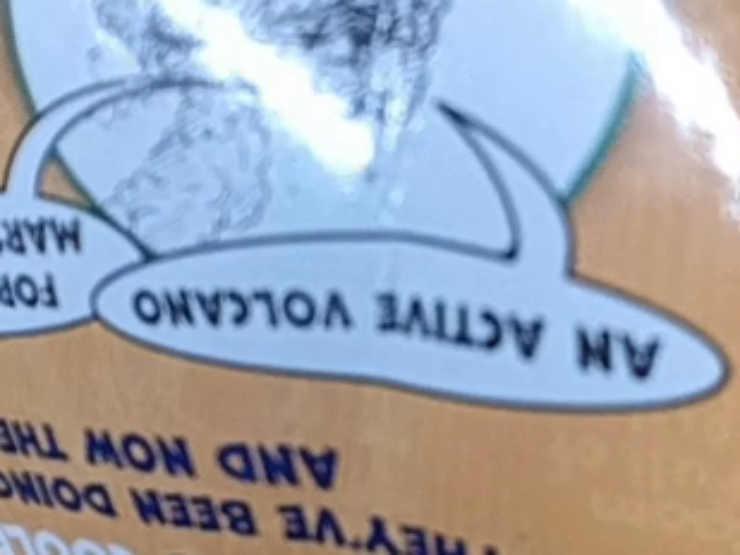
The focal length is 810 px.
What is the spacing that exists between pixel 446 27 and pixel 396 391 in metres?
0.023

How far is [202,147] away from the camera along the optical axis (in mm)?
52

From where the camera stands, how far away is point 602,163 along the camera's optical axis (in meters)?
0.045

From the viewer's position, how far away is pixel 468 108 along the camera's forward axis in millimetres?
46

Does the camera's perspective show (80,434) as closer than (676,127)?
No

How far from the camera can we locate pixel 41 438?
0.066 metres

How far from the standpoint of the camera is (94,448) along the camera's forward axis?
0.064 metres

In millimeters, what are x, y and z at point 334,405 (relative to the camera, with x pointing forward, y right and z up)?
(55, -3, -9)

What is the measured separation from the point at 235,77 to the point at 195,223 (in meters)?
0.010

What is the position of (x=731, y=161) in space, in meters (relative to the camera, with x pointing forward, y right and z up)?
(0.042, 0.020, 0.007)

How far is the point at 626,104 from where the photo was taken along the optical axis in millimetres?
43

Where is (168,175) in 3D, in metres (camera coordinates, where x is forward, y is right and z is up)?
(0.054, -0.014, 0.007)

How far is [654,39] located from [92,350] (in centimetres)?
4.6

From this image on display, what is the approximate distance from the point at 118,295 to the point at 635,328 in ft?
0.119

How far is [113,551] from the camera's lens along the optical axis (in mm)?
68

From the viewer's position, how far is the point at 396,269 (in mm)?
51

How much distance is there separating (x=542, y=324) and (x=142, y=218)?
0.093 ft

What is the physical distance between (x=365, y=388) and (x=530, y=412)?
1.1 cm

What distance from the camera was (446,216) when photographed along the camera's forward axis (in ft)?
0.159
